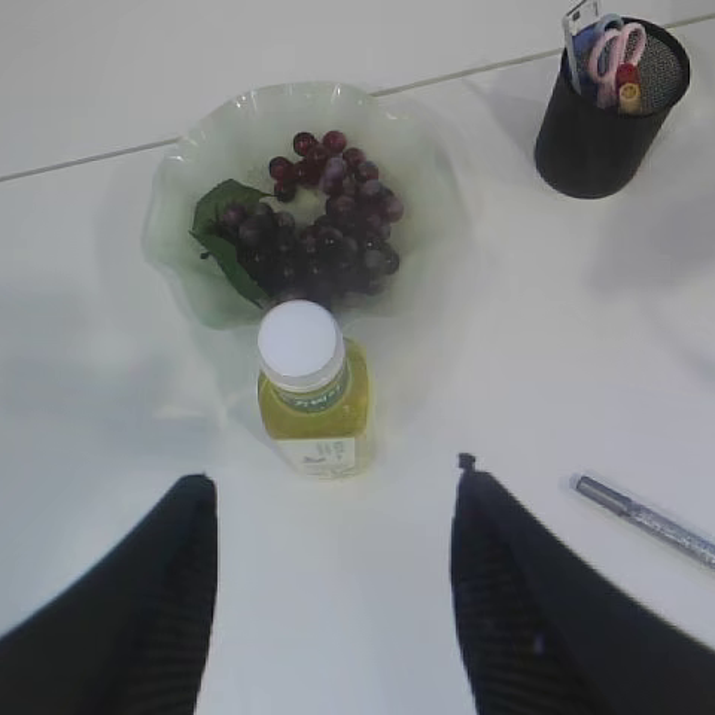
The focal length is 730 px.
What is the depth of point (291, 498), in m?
0.51
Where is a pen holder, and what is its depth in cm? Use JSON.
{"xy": [592, 148], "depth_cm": 52.0}
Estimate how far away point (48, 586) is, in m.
0.50
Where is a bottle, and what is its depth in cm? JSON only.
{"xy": [313, 379], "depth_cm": 33.3}
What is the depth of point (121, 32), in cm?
68.6
